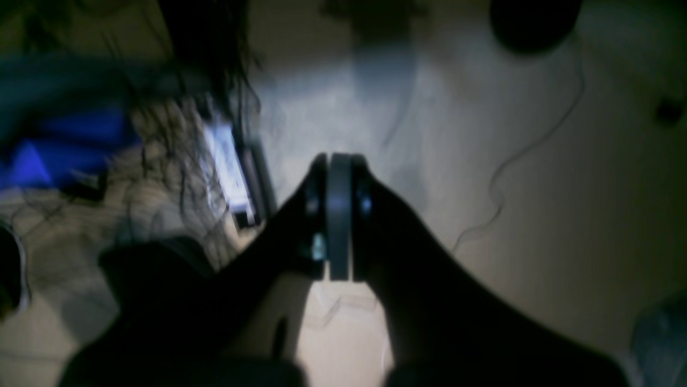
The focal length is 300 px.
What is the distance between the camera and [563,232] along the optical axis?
0.248 metres

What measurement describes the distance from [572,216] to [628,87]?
0.346 feet

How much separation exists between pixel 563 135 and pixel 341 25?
0.194 m

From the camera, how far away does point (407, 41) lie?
8.85 inches

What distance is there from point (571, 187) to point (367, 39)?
0.204 metres

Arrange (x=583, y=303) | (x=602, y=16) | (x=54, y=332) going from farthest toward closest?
(x=54, y=332) > (x=583, y=303) > (x=602, y=16)

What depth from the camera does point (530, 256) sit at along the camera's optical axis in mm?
254

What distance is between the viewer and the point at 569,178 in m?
0.239

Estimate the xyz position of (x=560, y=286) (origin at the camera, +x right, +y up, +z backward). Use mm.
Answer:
(191, -82, -258)

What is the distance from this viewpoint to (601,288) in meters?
0.255

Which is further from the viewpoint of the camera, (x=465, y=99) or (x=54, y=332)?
(x=54, y=332)

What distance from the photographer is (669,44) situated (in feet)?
0.671

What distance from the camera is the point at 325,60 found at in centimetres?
23.0

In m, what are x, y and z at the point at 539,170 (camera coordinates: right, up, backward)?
(0.160, 0.019, -0.240)

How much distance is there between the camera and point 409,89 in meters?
0.236

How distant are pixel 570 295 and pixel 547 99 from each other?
171mm

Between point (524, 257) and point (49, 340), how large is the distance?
49.8cm

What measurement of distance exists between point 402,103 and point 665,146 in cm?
20.5

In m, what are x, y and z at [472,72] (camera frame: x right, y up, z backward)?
(0.100, 0.094, -0.228)

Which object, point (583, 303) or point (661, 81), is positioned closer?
point (661, 81)

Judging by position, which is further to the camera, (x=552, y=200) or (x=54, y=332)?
(x=54, y=332)

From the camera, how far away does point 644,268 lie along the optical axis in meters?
0.247

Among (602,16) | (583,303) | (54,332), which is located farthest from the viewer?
(54,332)
